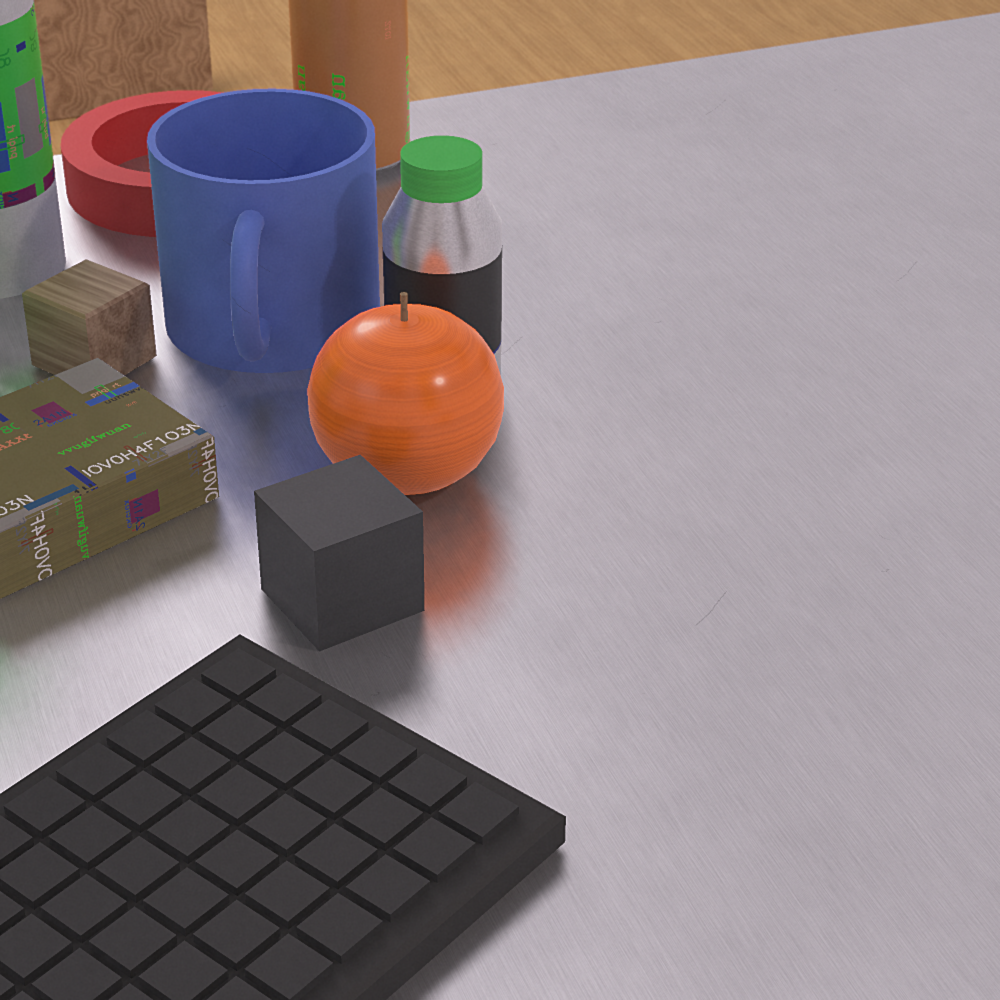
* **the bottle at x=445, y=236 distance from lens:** 29.6 inches
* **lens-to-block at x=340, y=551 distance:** 25.5 inches
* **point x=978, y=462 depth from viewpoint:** 29.8 inches
